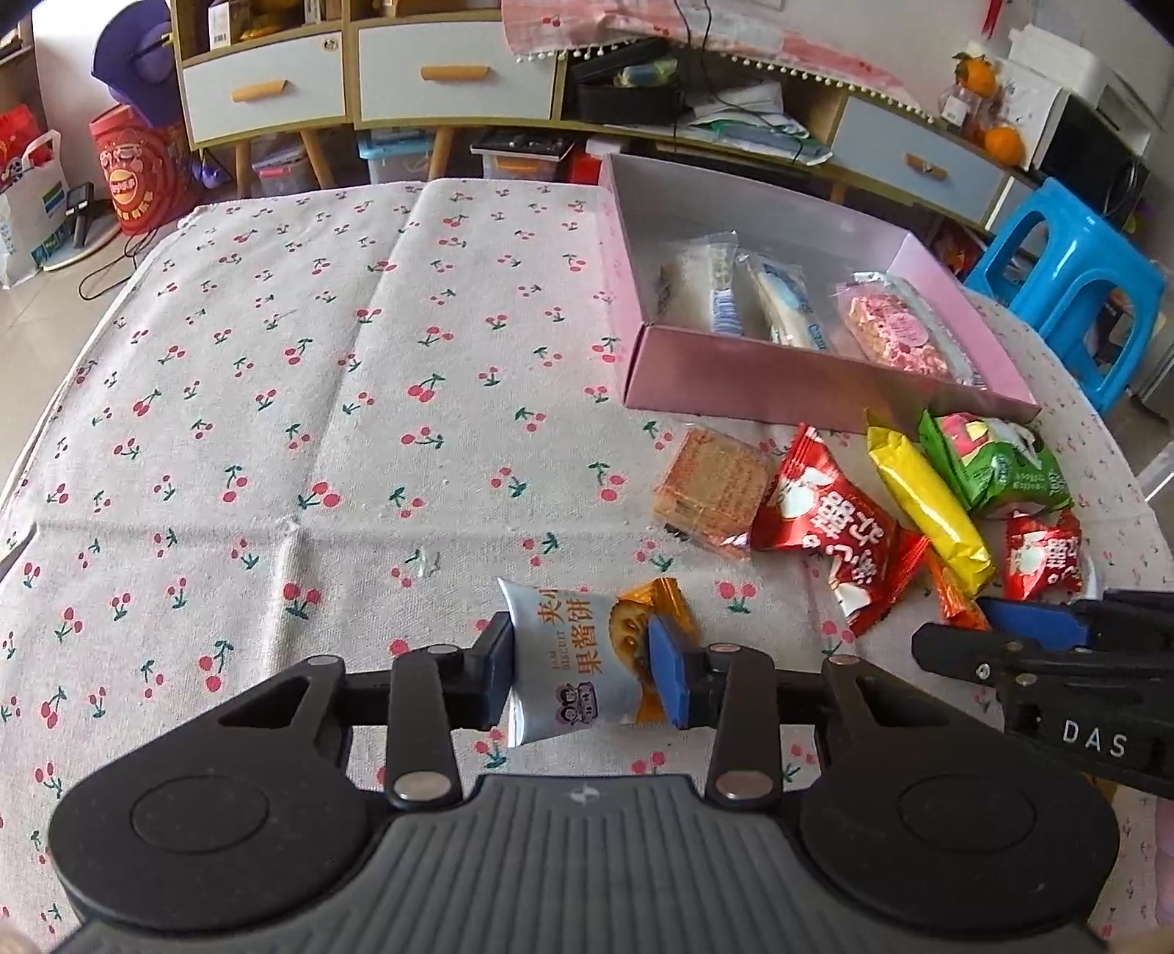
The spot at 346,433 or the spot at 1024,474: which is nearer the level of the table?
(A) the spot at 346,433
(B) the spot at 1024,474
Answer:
(A) the spot at 346,433
